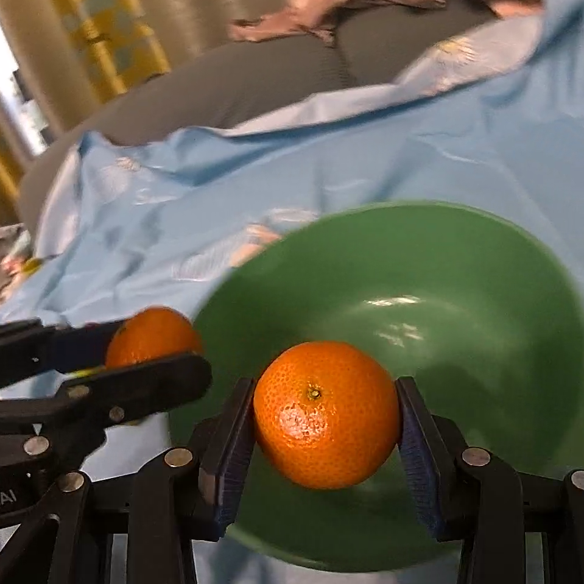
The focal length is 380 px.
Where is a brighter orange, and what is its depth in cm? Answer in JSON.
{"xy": [327, 409], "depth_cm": 9.3}
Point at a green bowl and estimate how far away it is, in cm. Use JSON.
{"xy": [452, 296], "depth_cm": 24.2}
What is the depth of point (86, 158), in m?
0.57
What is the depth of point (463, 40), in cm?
42.5
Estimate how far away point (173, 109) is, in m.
0.55
